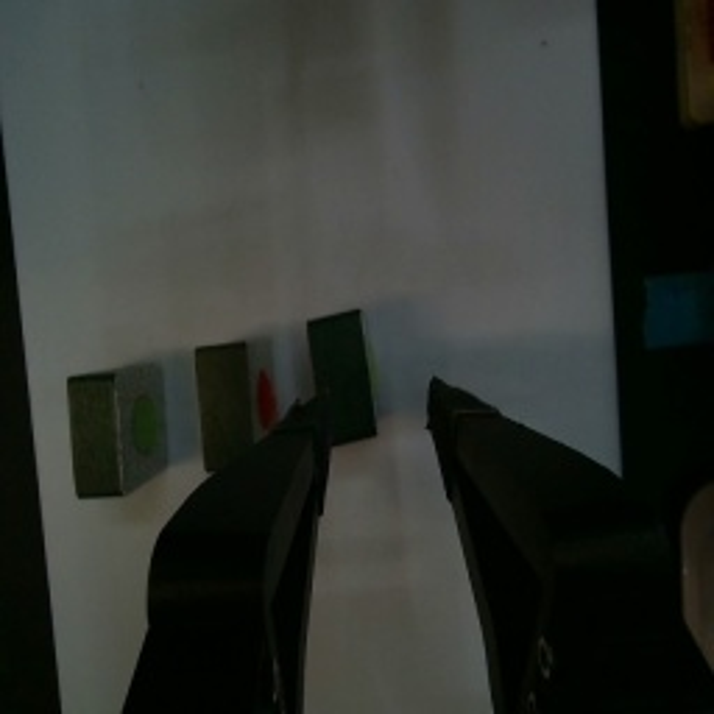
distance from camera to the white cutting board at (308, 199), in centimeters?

19.8 centimeters

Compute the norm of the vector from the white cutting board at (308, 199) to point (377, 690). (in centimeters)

17.4 centimeters

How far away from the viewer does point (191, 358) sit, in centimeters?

20.3 centimeters

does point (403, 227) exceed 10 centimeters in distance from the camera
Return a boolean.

true

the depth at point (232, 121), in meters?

0.198 meters

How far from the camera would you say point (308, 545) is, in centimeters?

11.5 centimeters

